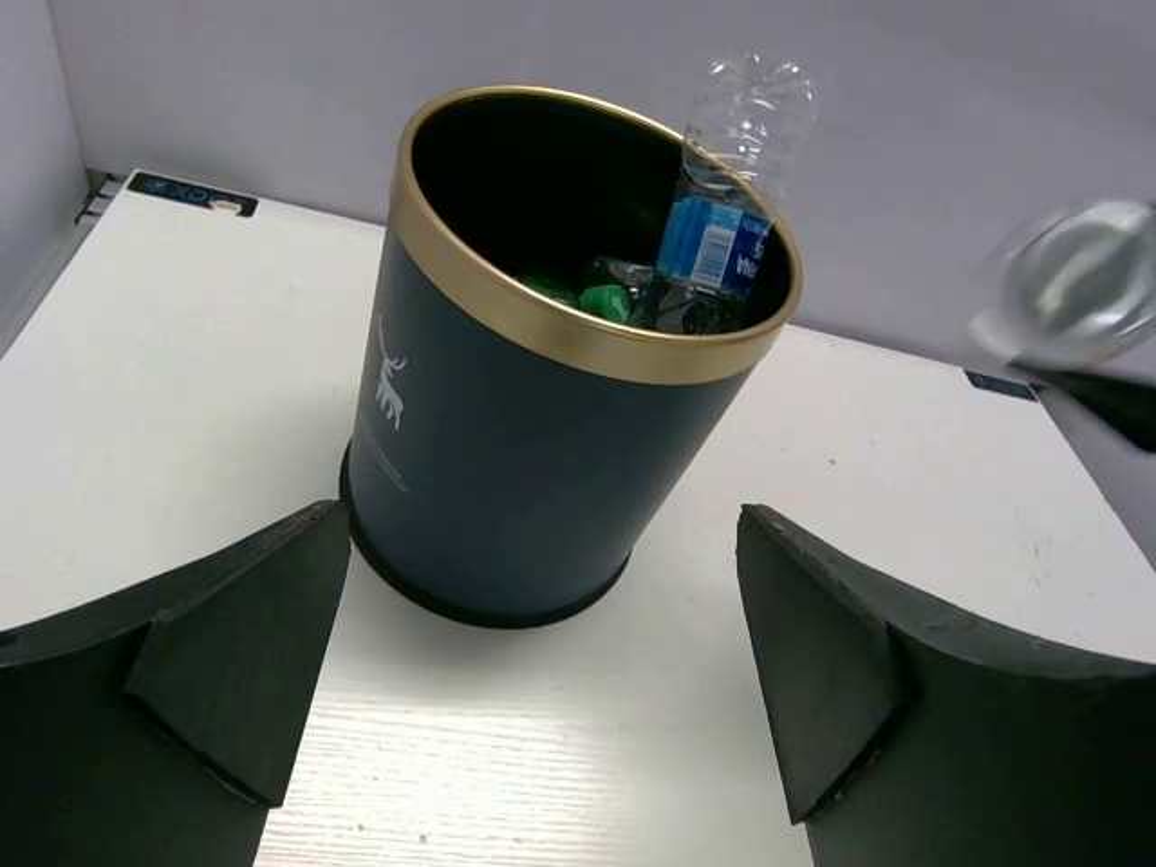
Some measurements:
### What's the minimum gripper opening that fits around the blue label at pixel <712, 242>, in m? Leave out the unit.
0.056

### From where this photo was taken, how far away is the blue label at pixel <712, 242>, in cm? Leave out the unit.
38.1

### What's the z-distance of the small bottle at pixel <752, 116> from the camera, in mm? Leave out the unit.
378

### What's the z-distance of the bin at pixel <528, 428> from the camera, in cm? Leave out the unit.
34.0

